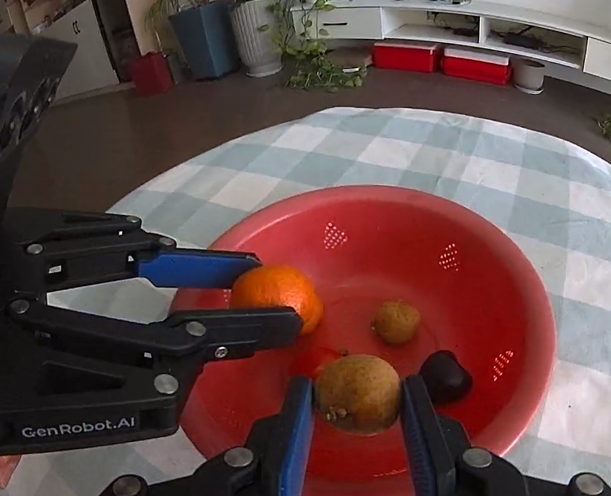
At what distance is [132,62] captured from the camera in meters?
2.371

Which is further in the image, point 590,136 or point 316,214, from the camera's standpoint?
point 590,136

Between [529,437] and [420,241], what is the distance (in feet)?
0.454

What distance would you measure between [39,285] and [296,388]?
112 mm

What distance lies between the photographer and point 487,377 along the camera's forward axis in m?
0.170

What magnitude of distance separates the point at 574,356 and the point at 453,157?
23.7 centimetres

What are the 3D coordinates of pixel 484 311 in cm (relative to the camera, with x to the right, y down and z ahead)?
(10.1, 3.4, 19.5)

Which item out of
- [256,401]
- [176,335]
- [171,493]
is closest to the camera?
[171,493]

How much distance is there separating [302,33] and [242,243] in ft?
6.543

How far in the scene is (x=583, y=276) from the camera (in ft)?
0.740

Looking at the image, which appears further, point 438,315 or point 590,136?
point 590,136

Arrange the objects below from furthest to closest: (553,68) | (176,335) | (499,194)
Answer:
1. (553,68)
2. (499,194)
3. (176,335)

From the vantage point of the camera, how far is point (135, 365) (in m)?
0.105

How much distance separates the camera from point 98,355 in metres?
0.101

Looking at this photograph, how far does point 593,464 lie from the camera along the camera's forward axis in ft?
0.442

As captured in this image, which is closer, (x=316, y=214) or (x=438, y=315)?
(x=438, y=315)

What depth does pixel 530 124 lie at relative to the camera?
4.359 feet

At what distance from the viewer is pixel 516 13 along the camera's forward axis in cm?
134.5

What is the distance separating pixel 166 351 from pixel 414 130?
15.10 inches

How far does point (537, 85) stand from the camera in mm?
1523

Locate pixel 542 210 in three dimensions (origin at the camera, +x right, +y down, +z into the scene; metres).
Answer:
(0.204, -0.038, 0.283)

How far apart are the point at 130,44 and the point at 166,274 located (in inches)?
129.83

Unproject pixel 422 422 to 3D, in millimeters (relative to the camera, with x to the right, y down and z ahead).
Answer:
(29, 45, 87)
